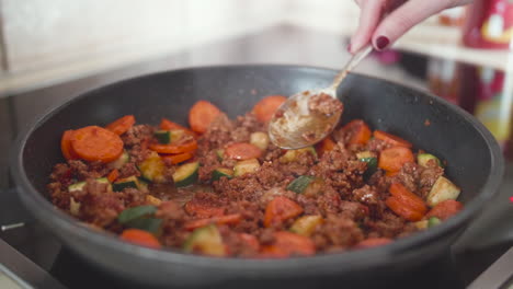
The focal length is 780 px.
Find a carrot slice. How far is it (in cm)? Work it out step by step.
Pixel: (213, 220)
Edges: (184, 226), (240, 217)
Apparent size = sqrt((240 - 184)**2 + (226 - 217)**2) = 57 px
Physical size ~ 3.5 cm
Distance from the camera = focal length * physical size / apparent size = 780 * 3.5 / 57 = 47.9 cm
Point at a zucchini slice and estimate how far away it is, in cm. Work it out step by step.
Pixel: (205, 241)
Edges: (185, 240), (224, 244)
Apparent size = sqrt((224 - 185)**2 + (244 - 240)**2) = 39 px
Physical size ~ 2.1 cm
Distance from the camera = focal length * physical size / apparent size = 780 * 2.1 / 39 = 42.0 cm
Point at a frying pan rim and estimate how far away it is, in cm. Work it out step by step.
Pixel: (255, 265)
Edges: (19, 191), (497, 191)
Apparent size = 497 - 19 = 478 px
Physical size ~ 24.6 cm
Distance from the camera = focal length * physical size / apparent size = 780 * 24.6 / 478 = 40.1 cm
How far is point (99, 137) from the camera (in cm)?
57.1
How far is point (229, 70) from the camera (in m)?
0.665
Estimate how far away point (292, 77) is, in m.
0.659
